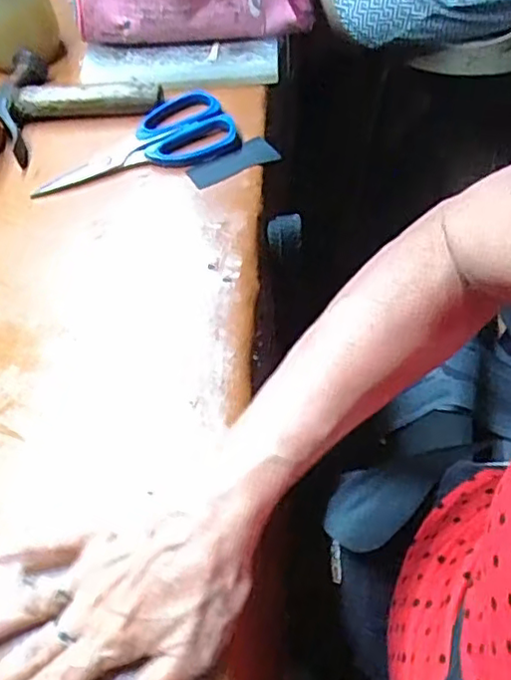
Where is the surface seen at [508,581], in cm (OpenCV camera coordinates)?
(9.6, 9.2, 23.9)

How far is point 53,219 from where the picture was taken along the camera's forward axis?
497 millimetres

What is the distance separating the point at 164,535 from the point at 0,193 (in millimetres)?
338

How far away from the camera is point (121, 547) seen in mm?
329

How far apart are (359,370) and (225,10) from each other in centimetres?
38.5

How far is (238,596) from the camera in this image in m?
0.314

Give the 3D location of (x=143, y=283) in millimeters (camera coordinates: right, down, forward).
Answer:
(-81, -42, 458)

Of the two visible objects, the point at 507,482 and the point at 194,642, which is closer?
the point at 507,482

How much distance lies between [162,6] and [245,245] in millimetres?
240

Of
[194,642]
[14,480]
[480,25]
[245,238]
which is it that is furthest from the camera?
[480,25]

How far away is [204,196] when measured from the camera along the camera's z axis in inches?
19.38

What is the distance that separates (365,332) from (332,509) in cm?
20.1

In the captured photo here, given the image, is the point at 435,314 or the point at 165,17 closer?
the point at 435,314

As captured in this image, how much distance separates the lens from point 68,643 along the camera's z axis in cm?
32.2

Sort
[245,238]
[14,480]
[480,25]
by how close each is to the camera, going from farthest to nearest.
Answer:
[480,25]
[245,238]
[14,480]

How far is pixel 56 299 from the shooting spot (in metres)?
0.460

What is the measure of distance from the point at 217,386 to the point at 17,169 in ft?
0.905

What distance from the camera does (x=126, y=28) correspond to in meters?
0.550

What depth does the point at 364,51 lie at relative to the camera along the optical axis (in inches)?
33.06

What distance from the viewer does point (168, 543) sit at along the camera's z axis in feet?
1.034

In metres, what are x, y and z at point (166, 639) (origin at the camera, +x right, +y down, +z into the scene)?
(-0.043, 0.146, 0.309)

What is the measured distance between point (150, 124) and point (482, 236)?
0.330 meters
